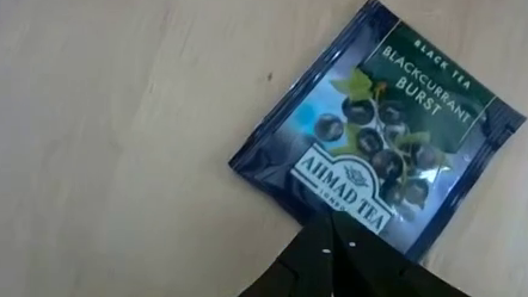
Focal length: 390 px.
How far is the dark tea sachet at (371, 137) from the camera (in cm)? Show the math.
Real span ≈ 6.5 cm
Opposite edges: (298, 79), (457, 206)
Span in the image = √((457 - 298)² + (206 - 79)²) = 203 px
Depth = focal length × real span / span in the image = 390 × 6.5 / 203 = 12.5 cm
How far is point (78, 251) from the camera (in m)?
0.11
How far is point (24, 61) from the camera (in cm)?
11.4
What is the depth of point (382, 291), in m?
0.06
